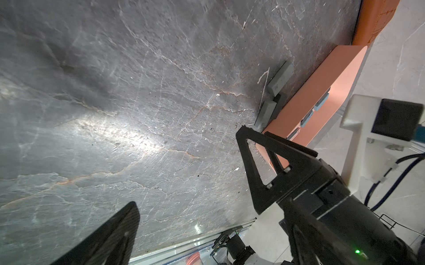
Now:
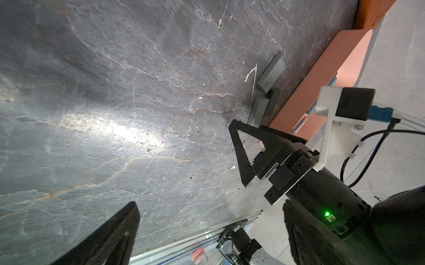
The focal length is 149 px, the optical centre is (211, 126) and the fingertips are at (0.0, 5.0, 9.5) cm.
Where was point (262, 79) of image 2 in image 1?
[273, 82]
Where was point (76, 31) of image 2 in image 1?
[123, 16]
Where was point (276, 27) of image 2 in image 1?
[289, 34]
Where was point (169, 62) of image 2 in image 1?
[197, 57]
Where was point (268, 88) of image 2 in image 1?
[277, 92]
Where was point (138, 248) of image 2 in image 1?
[139, 248]
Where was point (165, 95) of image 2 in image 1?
[188, 89]
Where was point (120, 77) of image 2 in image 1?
[153, 65]
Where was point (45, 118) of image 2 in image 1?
[79, 98]
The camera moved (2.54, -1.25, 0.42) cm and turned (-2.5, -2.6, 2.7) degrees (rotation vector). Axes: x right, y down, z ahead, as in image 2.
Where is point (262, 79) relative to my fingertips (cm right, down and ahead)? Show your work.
Match in image 1: (273, 82)
Lens distortion: small
Without the rotation = (273, 82) rotated by (2.5, 2.6, -2.7) degrees = (280, 71)
Parallax in x = 280 - 262 = 18 px
Pixels from centre = 280 - 211 = 69 px
Depth = (focal length * move right - pixels from centre * move ahead) / parallax = (149 * 2.54 - 69 * 0.42) / 18 = (378.46 - 28.98) / 18 = 349.48 / 18 = 19.4 cm
Right of the camera: about 6.6 cm
Down from the camera: about -5.8 cm
Offset = (right, down, depth) - fingertips = (6.6, -5.8, 19.4) - (0.0, 5.0, 9.5) = (6.6, -10.8, 9.9) cm
Between the fingers? no
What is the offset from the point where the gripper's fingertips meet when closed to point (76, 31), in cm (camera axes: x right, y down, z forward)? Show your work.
Match in image 1: (123, 16)
Lens distortion: small
Without the rotation = (123, 16) rotated by (2.5, 2.6, -2.7) degrees = (124, 13)
Parallax in x = 124 - 76 = 48 px
Pixels from centre = 124 - 211 = -87 px
Depth = (focal length * move right - pixels from centre * move ahead) / parallax = (149 * 2.54 - (-87) * 0.42) / 48 = (378.46 - (-36.54)) / 48 = 415 / 48 = 8.6 cm
Right of the camera: about -7.9 cm
Down from the camera: about -5.2 cm
Offset = (right, down, depth) - fingertips = (-7.9, -5.2, 8.6) - (0.0, 5.0, 9.5) = (-7.9, -10.2, -0.9) cm
Between the fingers? no
